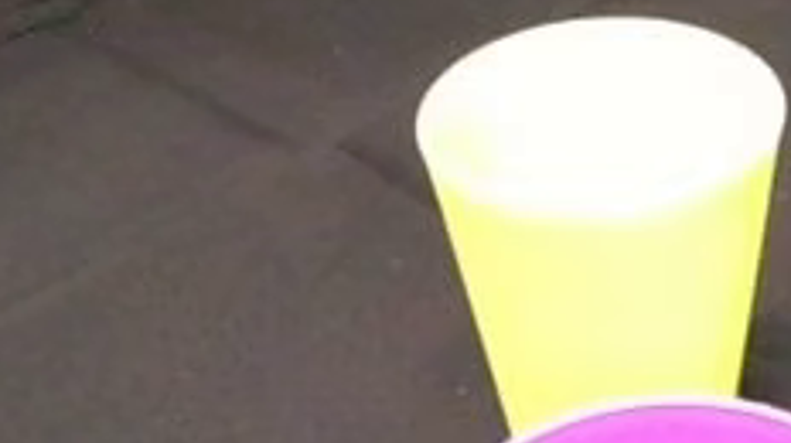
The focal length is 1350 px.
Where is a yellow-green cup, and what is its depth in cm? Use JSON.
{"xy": [598, 151], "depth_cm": 26.2}
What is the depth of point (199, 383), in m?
0.307
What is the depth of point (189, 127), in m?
0.398
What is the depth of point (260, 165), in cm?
37.9
